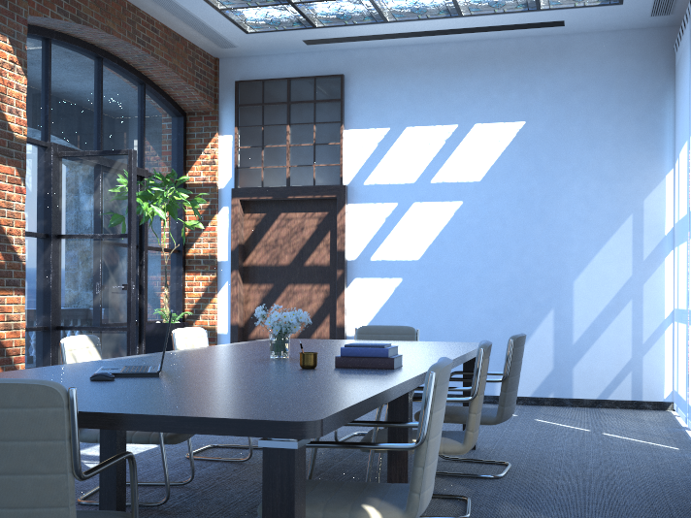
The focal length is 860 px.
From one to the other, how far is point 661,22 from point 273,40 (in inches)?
162

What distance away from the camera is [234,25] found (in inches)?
360

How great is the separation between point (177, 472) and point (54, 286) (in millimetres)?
2937

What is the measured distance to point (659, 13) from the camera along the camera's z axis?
338 inches

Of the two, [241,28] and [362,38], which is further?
[362,38]

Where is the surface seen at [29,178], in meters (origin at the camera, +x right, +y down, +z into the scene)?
(-2.77, -0.70, 7.61)

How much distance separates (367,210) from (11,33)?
4.38 m

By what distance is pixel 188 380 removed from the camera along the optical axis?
138 inches

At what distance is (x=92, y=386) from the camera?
3251 millimetres

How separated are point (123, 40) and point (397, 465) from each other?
579 centimetres

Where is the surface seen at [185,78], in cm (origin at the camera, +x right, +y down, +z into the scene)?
(-176, -199, 960)

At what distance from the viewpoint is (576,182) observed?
9.22 m

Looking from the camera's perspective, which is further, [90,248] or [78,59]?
[78,59]

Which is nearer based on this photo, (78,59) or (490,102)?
(78,59)

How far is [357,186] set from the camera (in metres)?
9.87

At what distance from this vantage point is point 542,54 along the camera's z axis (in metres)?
9.38

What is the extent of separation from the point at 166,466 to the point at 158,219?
18.4 ft

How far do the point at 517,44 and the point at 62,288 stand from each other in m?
5.40

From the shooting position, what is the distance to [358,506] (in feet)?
10.1

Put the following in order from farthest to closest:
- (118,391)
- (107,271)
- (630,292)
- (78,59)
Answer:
(630,292)
(78,59)
(107,271)
(118,391)

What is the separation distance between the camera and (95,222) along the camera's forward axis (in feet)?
25.6

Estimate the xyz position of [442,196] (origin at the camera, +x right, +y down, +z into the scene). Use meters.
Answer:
(1.08, -0.69, 9.60)

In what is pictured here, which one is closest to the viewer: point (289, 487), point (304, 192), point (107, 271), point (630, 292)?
point (289, 487)
